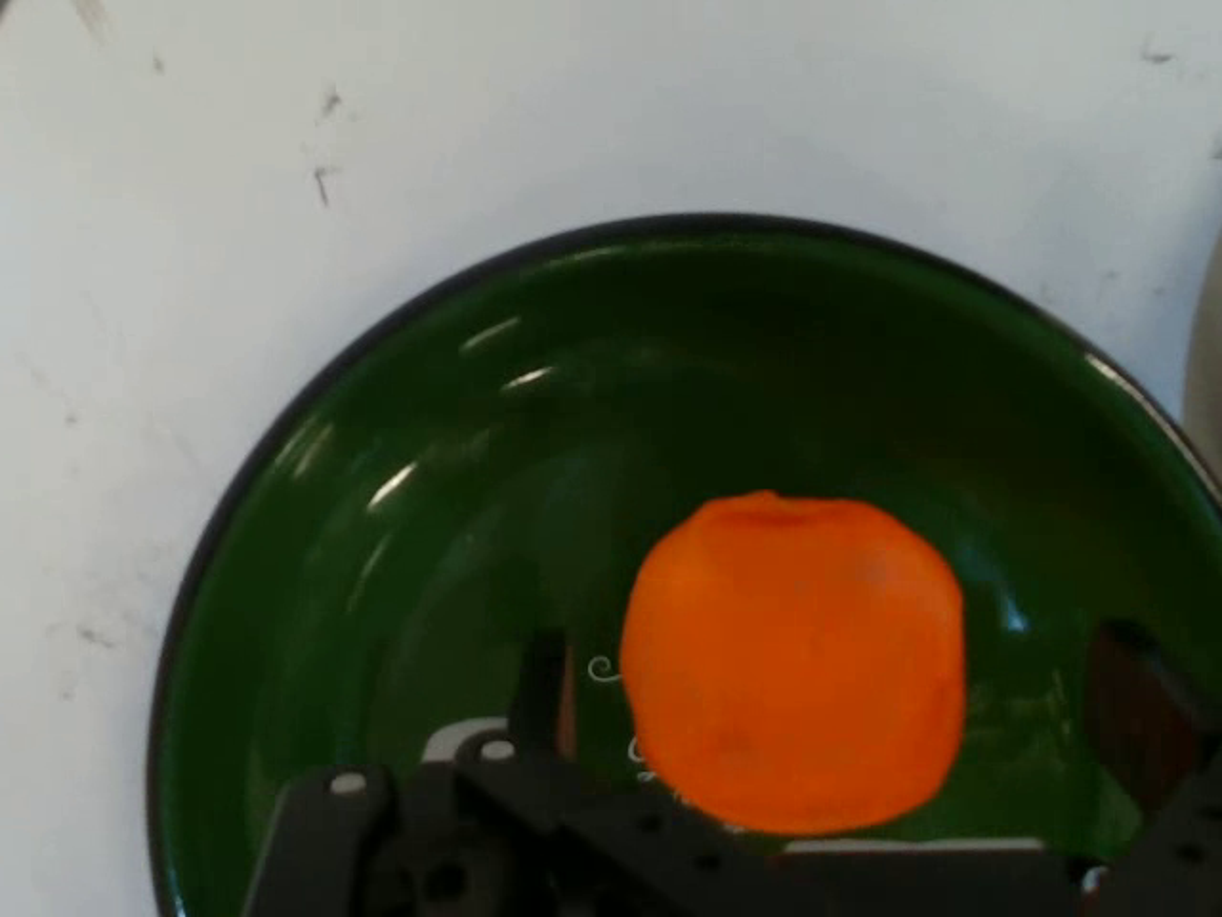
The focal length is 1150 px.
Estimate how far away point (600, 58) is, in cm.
27.0
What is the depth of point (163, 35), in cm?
28.5
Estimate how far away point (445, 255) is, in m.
0.270
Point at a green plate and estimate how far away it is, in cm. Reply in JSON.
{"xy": [459, 478], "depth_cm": 25.4}
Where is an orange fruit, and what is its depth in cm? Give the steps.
Location: (795, 660)
Edge pixels: (619, 663), (965, 663)
Apparent span = 965 - 619 = 346 px
Actual span ≈ 6.1 cm
Distance = focal length × actual span / apparent span = 1150 × 6.1 / 346 = 20.3 cm
